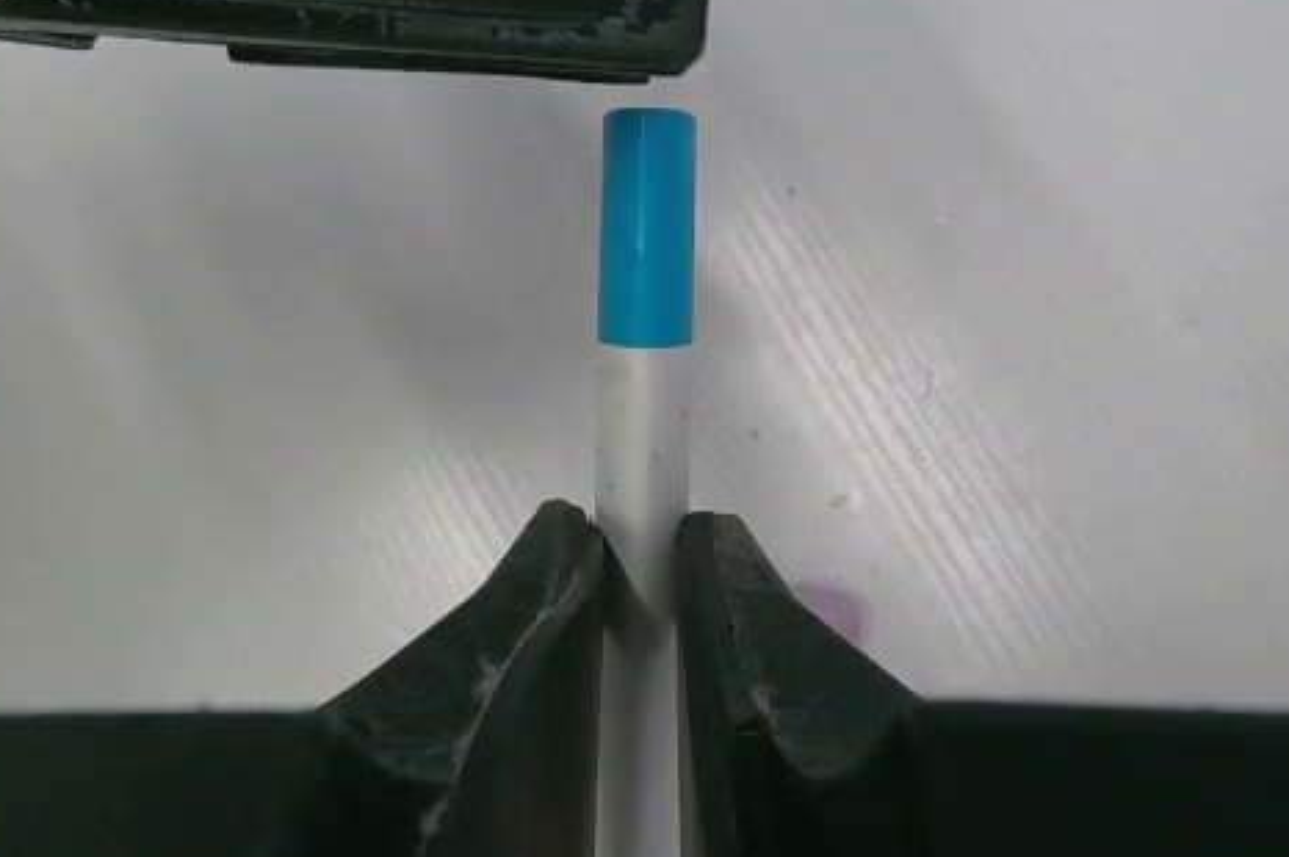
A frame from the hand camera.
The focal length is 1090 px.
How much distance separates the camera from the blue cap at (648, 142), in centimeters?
13.4
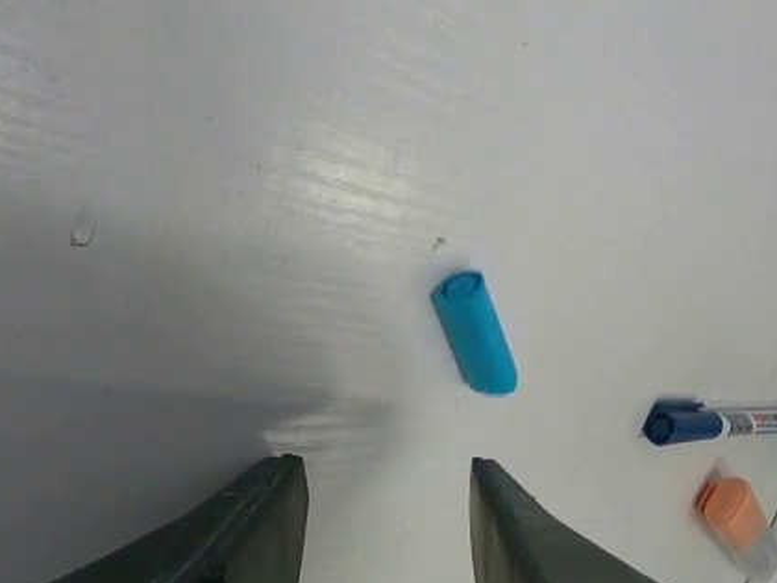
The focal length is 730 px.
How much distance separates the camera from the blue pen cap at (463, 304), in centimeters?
16.0
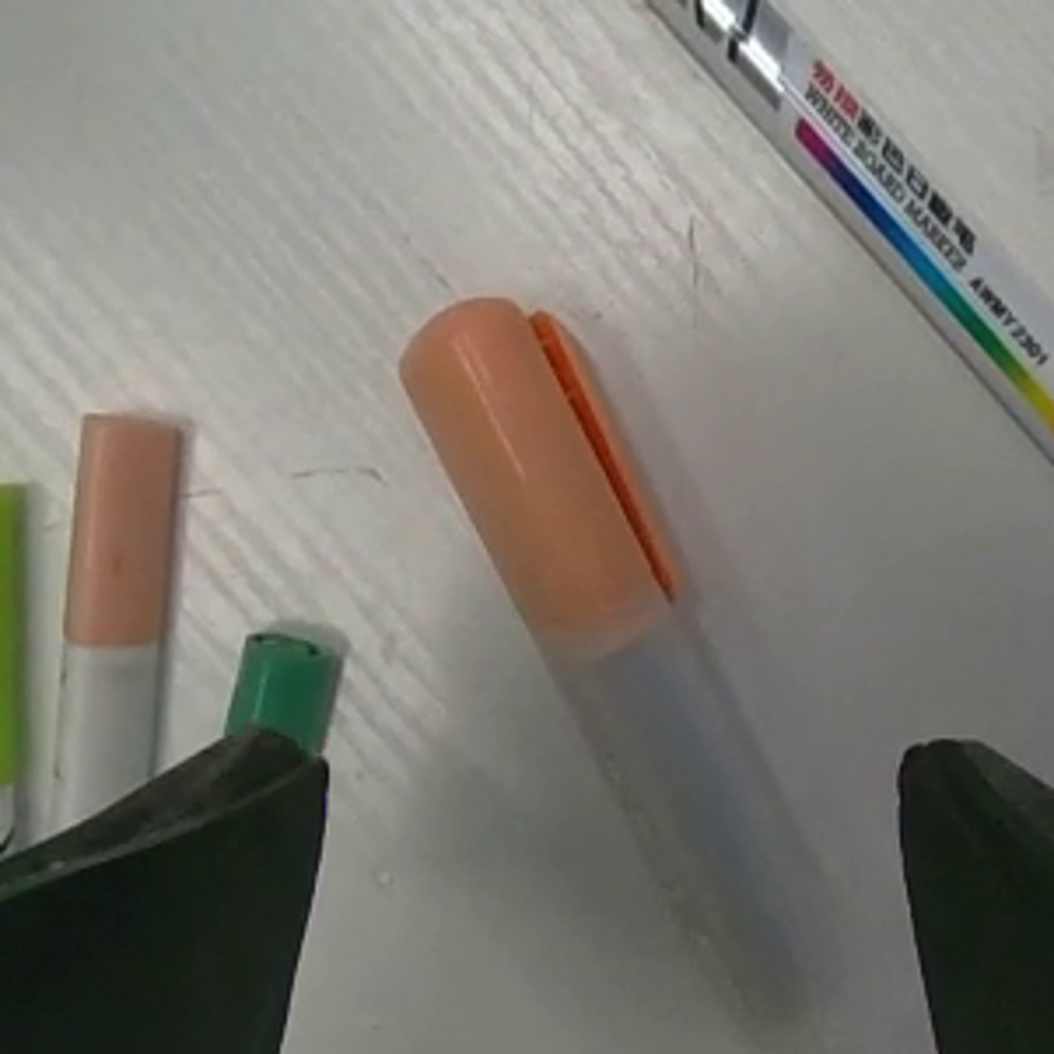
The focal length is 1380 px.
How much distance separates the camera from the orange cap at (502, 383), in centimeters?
16.5
